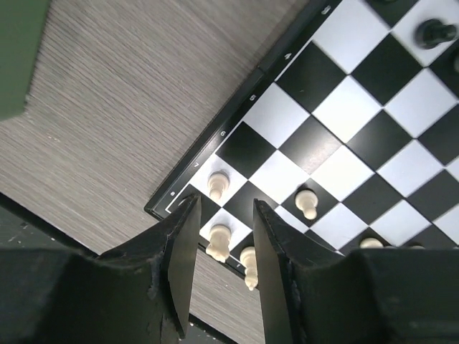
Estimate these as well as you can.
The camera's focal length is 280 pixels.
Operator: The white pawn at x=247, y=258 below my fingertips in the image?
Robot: Yes.
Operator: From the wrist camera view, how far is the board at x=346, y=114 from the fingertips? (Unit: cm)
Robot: Around 10.1 cm to the board at x=346, y=114.
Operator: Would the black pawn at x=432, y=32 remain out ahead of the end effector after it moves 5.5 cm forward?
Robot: yes
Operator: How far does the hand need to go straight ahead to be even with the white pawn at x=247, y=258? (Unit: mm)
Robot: About 9 mm.
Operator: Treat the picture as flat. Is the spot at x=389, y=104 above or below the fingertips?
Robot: In the picture, the spot at x=389, y=104 is above the fingertips.
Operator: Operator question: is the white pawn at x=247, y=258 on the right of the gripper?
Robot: yes
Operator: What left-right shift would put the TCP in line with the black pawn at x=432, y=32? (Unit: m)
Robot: 0.115 m to the right, approximately.
